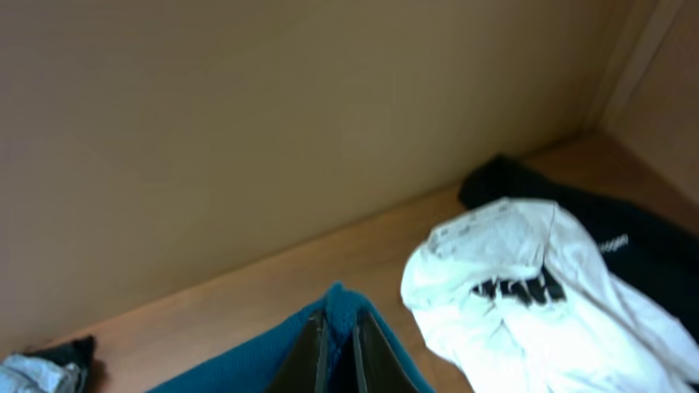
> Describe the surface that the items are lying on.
They are lying on a plain brown surface next to a beige wall or panel.
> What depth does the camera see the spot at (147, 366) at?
68.9 centimetres.
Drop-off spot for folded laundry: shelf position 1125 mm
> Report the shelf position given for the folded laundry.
1125 mm
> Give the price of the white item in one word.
Unknown
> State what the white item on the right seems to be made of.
It seems to be made of soft fabric.
